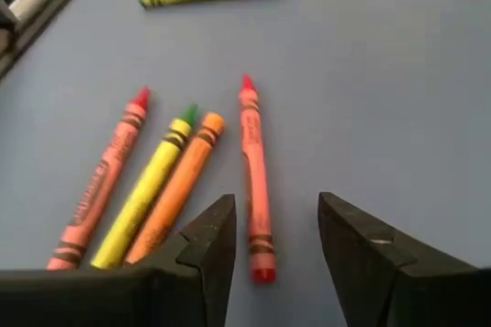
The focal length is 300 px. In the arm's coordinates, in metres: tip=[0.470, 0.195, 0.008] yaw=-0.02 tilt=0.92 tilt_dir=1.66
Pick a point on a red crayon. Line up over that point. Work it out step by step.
Red crayon: at (253, 180)
Spot straight below the gripper: (278, 216)
Error right in the image: about -0.008 m
Error up in the image: about 0.011 m
Image right, in the arm's axes = (cos(yaw), sin(yaw)) = (cos(-0.02), sin(-0.02)) = (1.000, -0.020)
Image up, in the arm's axes = (-sin(yaw), cos(yaw)) = (0.020, 1.000)
Move = error right * image right + error up * image up = -0.008 * (1.000, -0.020) + 0.011 * (0.020, 1.000) = (-0.008, 0.011) m
Goal = tip + move = (0.470, 0.195) + (-0.008, 0.011) = (0.462, 0.206) m
Distance to move = sqrt((-0.008)^2 + 0.011^2) = 0.014 m
Lined up already (within 0.02 m)? 0.014 < 0.02, so yes
